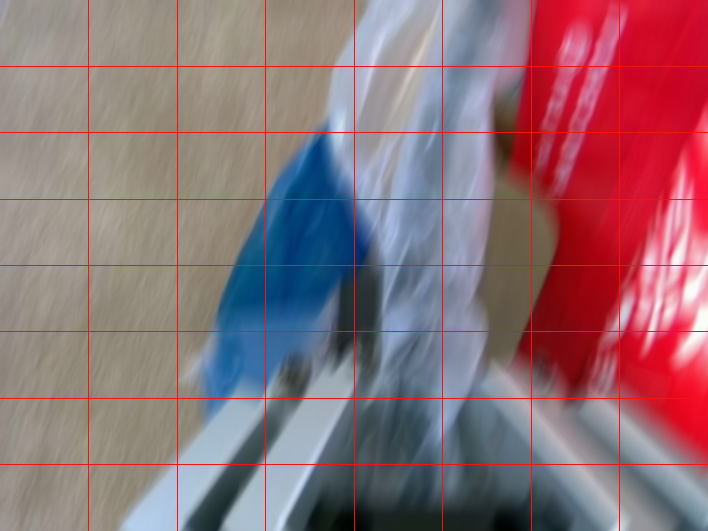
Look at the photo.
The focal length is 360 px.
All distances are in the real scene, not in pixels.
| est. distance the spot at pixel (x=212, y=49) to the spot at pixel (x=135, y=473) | 0.408 meters. |
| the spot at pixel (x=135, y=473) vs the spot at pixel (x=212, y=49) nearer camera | The spot at pixel (x=135, y=473). |
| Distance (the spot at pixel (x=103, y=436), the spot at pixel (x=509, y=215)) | 0.387 meters. |
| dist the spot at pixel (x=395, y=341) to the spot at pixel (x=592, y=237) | 0.067 meters. |
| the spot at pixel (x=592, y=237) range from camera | 0.109 meters. |
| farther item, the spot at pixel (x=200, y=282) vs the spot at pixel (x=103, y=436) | The spot at pixel (x=200, y=282). |
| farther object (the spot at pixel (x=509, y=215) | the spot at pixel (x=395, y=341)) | The spot at pixel (x=509, y=215). |
